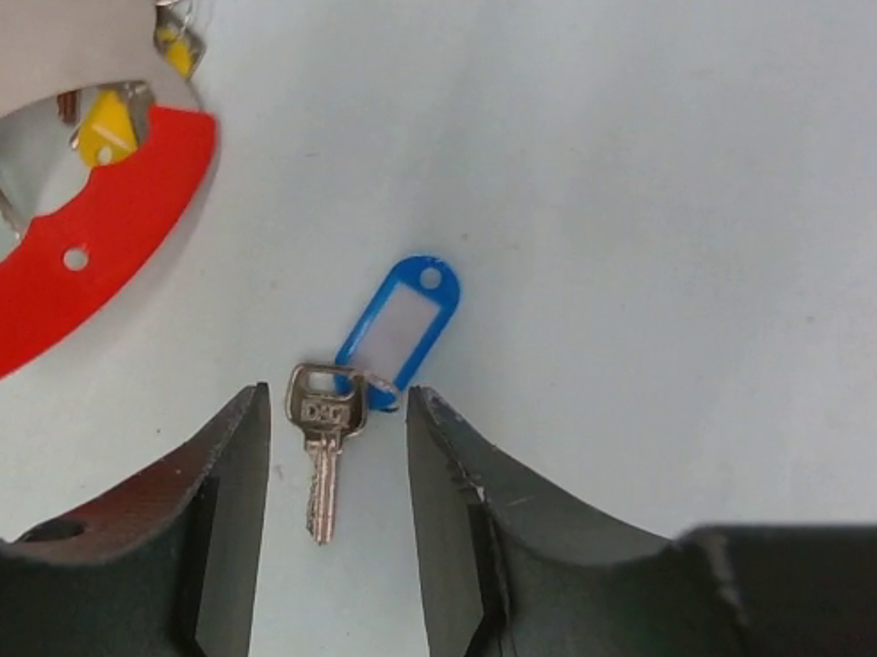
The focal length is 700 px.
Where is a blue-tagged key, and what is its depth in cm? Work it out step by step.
Location: (400, 326)
Edge pixels: (369, 375), (441, 260)
Span in the image = √((441 − 369)² + (375 − 260)²) = 136 px
Physical span ≈ 3.9 cm
Depth = focal length × physical span ÷ span in the image = 700 × 3.9 ÷ 136 = 20.1 cm
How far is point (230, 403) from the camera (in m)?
0.132
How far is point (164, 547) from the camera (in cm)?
6.9
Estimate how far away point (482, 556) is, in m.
0.070
